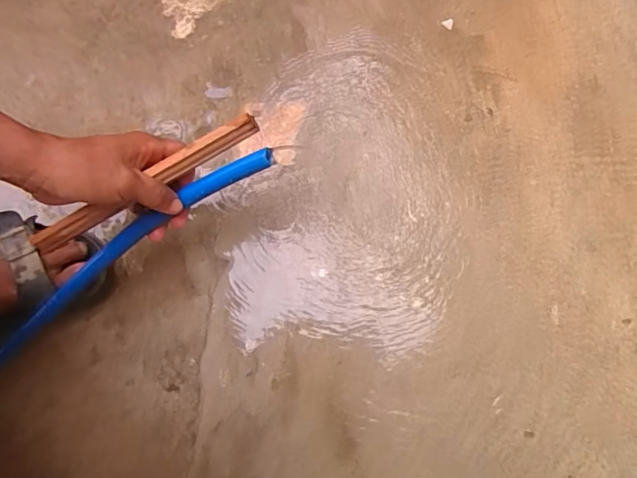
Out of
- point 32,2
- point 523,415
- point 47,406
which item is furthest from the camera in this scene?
point 32,2

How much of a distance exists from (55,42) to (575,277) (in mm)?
682

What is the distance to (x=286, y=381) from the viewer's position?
48.2 cm

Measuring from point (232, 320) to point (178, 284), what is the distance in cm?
7.4

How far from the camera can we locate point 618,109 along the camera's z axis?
1.619 ft

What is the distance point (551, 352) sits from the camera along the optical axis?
1.490ft

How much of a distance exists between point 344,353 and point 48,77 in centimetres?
49.6

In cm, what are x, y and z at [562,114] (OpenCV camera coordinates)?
(29.0, -14.8, 50.4)

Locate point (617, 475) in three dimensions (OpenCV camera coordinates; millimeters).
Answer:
(303, 240, 423)

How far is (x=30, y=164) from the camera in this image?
35.6 cm

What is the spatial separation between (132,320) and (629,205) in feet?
1.88

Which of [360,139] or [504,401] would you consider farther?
[360,139]

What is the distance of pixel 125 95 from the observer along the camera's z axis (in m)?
0.57

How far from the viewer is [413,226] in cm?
49.9

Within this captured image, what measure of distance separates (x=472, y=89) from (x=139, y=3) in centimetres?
43.0

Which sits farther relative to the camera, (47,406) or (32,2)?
(32,2)

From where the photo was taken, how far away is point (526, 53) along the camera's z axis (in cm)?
52.4

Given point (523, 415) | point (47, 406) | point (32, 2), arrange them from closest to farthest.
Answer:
point (523, 415)
point (47, 406)
point (32, 2)

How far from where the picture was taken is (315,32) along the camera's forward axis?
1.832 feet

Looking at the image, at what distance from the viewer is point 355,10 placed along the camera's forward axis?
1.831 feet

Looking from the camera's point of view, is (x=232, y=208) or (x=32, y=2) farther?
(x=32, y=2)

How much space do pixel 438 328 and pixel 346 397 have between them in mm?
122

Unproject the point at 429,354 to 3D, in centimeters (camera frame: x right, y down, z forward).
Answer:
(12.0, 12.4, 46.9)
